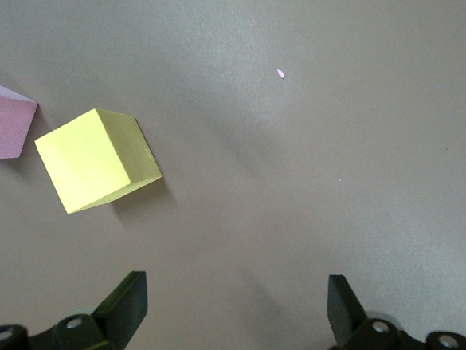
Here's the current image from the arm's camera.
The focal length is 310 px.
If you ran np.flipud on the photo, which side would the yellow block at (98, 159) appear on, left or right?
Left
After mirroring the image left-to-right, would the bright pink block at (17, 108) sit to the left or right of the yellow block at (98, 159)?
Right
